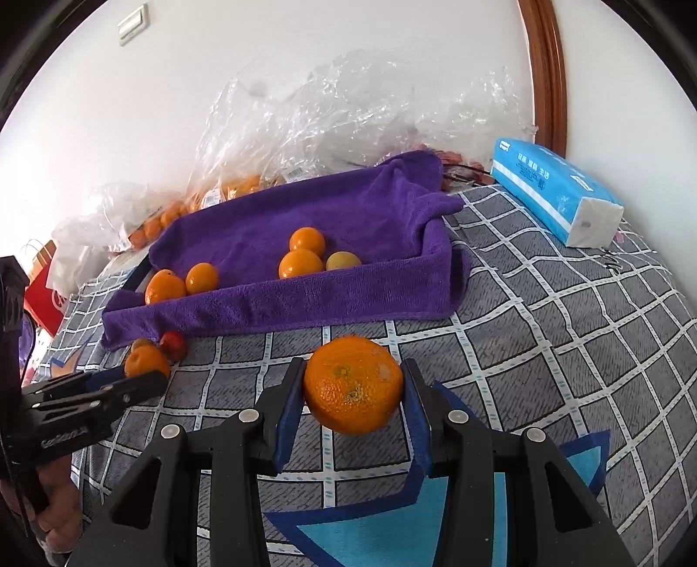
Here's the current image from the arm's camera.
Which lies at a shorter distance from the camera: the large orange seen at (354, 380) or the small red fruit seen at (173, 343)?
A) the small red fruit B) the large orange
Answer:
B
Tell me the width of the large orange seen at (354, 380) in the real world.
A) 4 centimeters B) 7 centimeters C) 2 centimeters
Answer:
A
